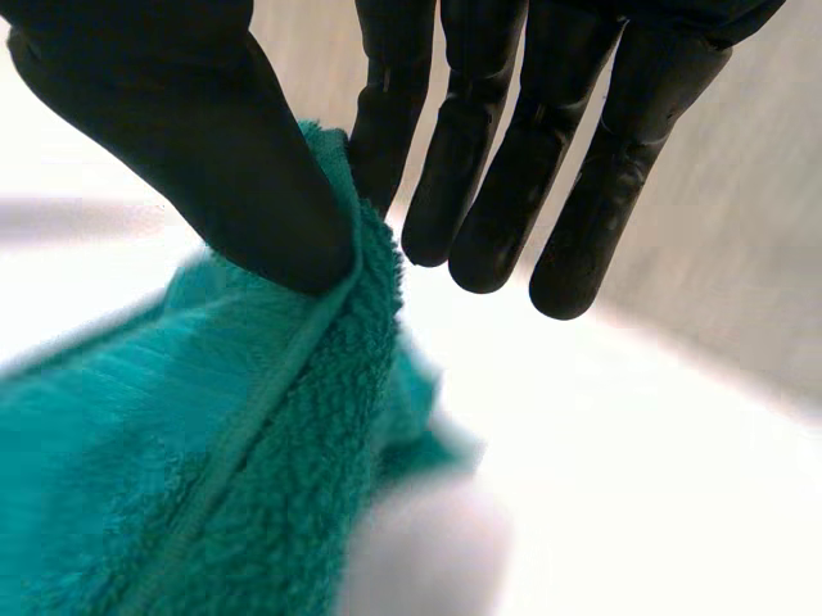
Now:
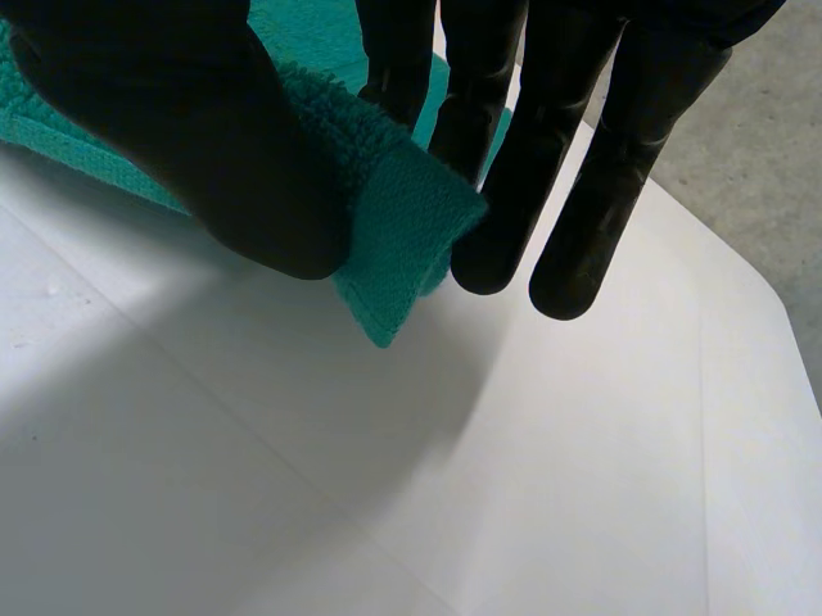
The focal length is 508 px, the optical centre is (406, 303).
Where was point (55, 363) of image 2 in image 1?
out of view
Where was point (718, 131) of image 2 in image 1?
out of view
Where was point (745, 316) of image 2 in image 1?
out of view
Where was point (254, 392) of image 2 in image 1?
out of view
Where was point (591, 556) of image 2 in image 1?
out of view
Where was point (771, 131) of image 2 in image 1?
out of view
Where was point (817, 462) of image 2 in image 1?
out of view
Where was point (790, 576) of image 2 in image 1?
out of view
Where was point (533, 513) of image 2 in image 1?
out of view
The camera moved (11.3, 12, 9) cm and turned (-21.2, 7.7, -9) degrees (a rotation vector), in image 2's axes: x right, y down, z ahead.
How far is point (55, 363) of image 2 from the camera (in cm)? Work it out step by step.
Same point in image 1: out of view, so can't triangulate
Depth ≈ 11.9 cm
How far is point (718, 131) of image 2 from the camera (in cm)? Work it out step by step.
Same point in image 1: out of view, so can't triangulate
Depth ≈ 51.3 cm
